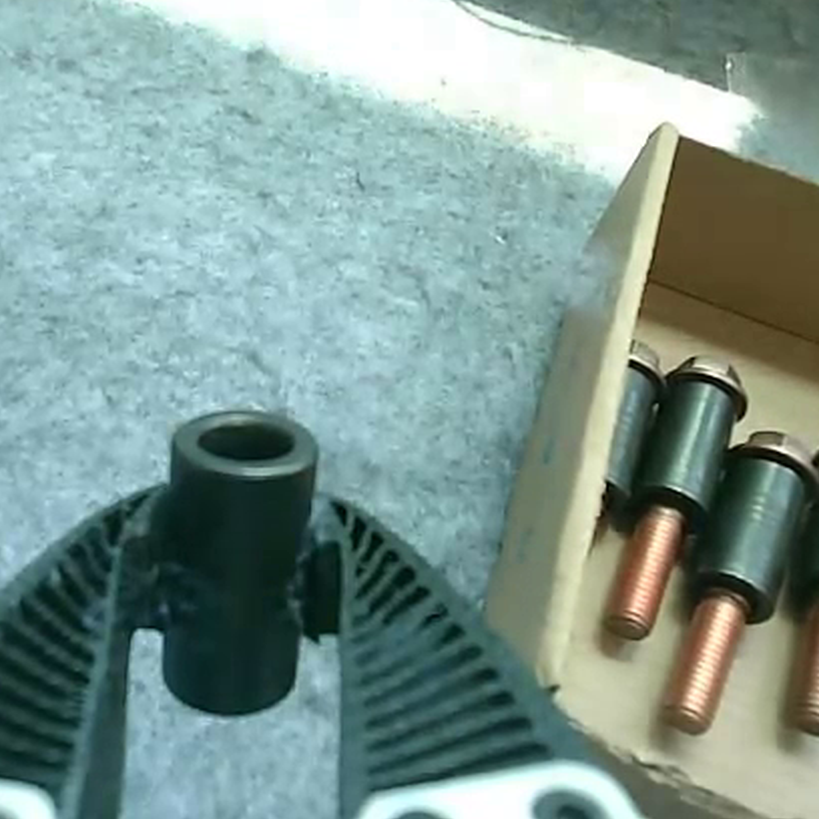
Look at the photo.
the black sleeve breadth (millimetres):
18
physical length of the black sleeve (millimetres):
39
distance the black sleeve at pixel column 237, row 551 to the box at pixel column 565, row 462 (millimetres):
88
